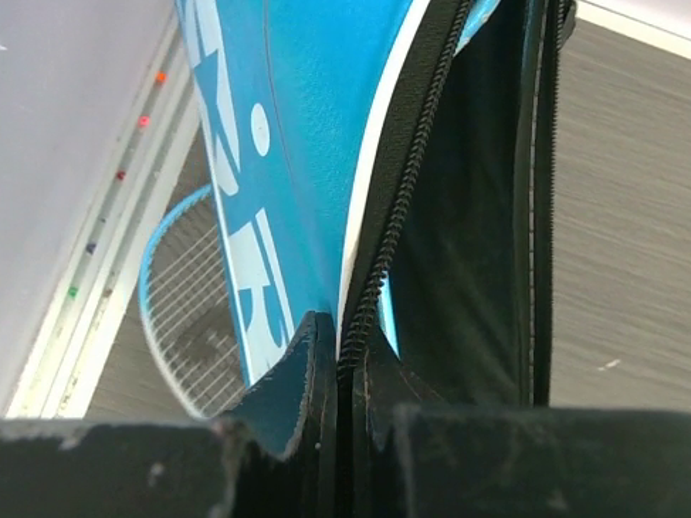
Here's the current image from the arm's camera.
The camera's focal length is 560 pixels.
The depth of the spot at pixel x=81, y=122 is 46 cm.
The distance from the camera to the spot at pixel x=677, y=276 minus the distance to the spot at pixel x=517, y=514 comes out to 50 cm.
The camera is separated from the spot at pixel x=642, y=371 by 51 cm.
The camera is separated from the spot at pixel x=556, y=288 by 51 cm.
